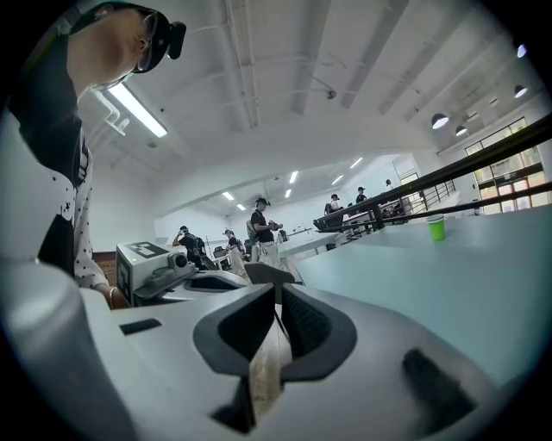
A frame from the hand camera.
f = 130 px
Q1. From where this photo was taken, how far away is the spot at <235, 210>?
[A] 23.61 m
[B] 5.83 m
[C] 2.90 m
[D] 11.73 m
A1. [B]

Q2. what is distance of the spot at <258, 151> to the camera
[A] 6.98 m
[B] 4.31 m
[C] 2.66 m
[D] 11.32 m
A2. [C]

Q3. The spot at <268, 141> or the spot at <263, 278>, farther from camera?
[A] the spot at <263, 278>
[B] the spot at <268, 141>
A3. [B]

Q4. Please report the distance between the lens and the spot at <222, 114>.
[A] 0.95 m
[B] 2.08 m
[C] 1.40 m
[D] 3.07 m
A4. [B]

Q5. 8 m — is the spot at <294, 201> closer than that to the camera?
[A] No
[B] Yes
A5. [B]

